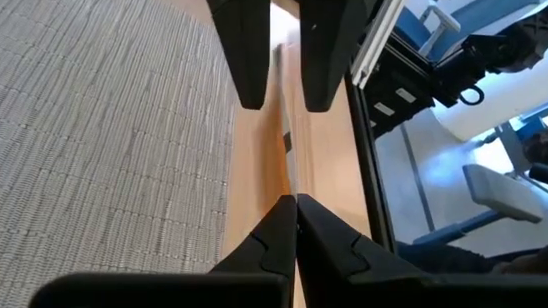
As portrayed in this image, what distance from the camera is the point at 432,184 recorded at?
205.2 centimetres

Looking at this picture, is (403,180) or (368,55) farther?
(403,180)

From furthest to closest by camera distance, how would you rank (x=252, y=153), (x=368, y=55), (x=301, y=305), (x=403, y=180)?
(x=403, y=180) > (x=368, y=55) > (x=252, y=153) > (x=301, y=305)

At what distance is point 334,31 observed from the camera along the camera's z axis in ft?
0.38

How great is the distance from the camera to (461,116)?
264.1 cm

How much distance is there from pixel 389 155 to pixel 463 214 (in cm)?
70.2

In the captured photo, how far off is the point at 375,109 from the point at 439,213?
1.61 meters

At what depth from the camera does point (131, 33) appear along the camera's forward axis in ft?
0.79

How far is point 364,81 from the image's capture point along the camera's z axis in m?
0.43

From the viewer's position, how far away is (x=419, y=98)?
57.0cm

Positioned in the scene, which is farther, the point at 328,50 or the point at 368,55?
the point at 368,55

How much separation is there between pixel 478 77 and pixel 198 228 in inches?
21.72

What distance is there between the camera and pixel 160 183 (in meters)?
0.20

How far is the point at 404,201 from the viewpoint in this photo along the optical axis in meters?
1.77

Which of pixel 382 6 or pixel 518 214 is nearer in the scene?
pixel 382 6

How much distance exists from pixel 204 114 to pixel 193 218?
0.08 m

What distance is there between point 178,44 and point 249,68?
185 mm

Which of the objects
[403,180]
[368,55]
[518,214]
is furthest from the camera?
[403,180]

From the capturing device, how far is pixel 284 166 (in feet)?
0.90

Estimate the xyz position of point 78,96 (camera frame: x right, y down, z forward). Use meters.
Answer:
(-0.119, -0.035, 0.192)

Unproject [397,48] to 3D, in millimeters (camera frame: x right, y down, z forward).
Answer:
(208, -178, 552)

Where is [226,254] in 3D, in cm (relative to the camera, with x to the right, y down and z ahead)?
(-3.0, 6.3, 20.3)

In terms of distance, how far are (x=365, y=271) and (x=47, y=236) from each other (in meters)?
0.15
